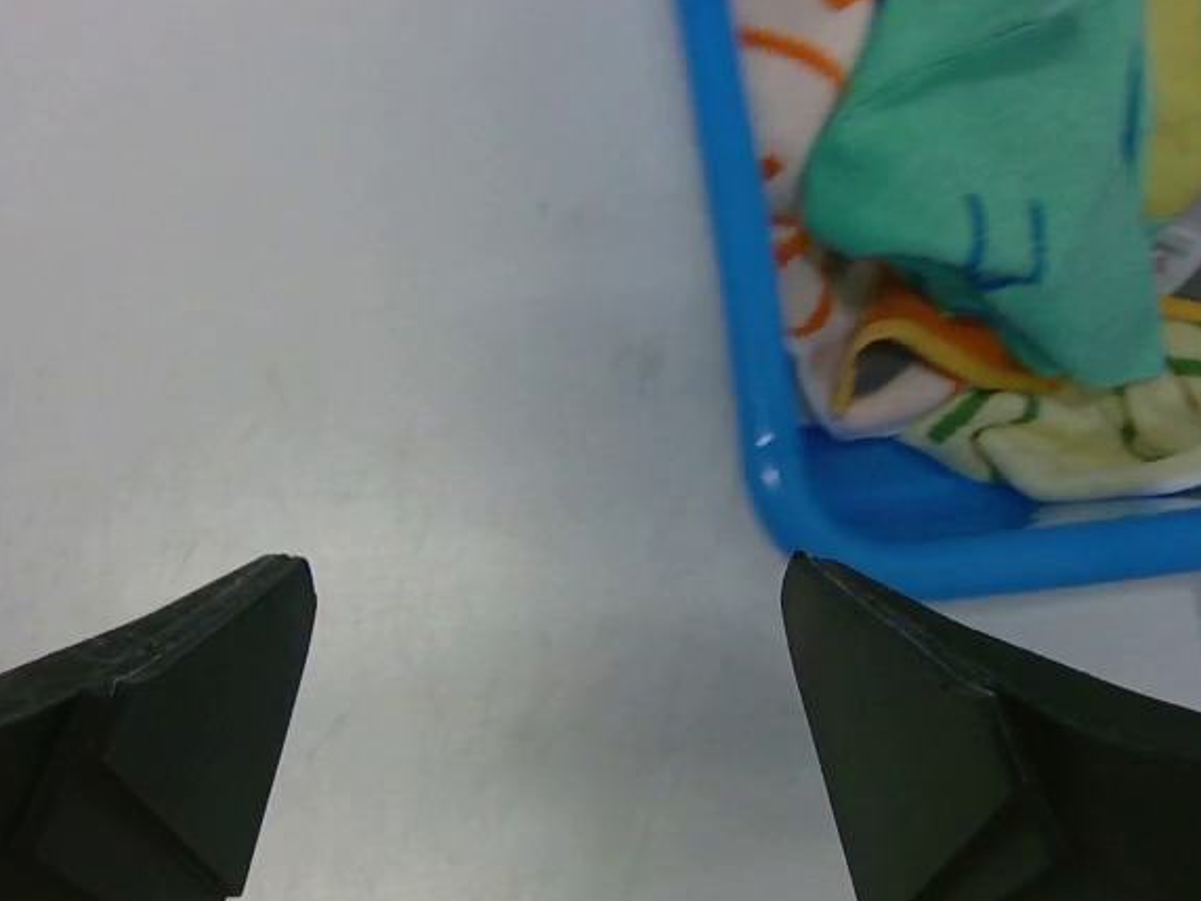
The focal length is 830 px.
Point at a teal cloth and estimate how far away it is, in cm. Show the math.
Pixel: (975, 162)
Opposite edges: (804, 183), (1140, 166)
Apparent size = sqrt((1140 - 804)^2 + (183 - 166)^2) = 336 px
Real size ≈ 12.9 cm
Depth = focal length * real size / apparent size = 830 * 12.9 / 336 = 31.9 cm
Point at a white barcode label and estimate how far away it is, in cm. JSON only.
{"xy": [1193, 236], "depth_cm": 34.0}
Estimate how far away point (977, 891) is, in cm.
8.3
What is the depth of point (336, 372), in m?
0.375
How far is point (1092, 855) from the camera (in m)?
0.065
